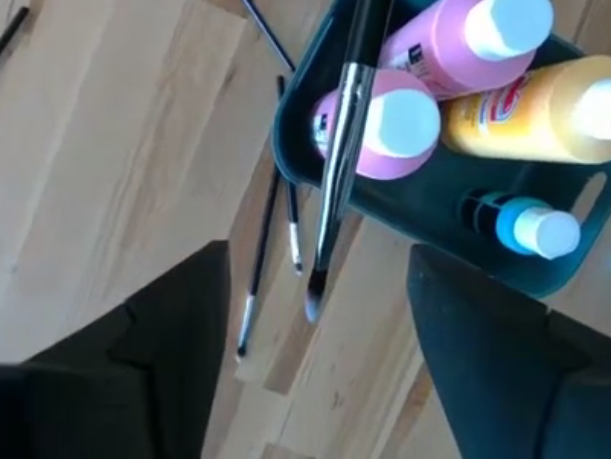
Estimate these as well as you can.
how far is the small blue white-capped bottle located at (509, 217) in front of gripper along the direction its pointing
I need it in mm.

That'd be 174 millimeters.

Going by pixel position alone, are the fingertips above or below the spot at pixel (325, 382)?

In the image, the fingertips are above the spot at pixel (325, 382).

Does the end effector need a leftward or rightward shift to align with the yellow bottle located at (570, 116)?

Hmm, right.

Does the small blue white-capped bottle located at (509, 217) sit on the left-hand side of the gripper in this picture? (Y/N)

N

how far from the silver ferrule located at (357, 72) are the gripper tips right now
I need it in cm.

I estimate 4.5 centimeters.

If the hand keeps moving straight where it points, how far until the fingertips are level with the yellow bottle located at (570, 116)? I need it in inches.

The yellow bottle located at (570, 116): 4.8 inches.

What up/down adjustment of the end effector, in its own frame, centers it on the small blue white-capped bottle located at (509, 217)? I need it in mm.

It's 61 millimeters down in the gripper's frame.

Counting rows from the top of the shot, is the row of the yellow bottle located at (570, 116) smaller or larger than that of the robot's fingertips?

The row number is smaller for the yellow bottle located at (570, 116).

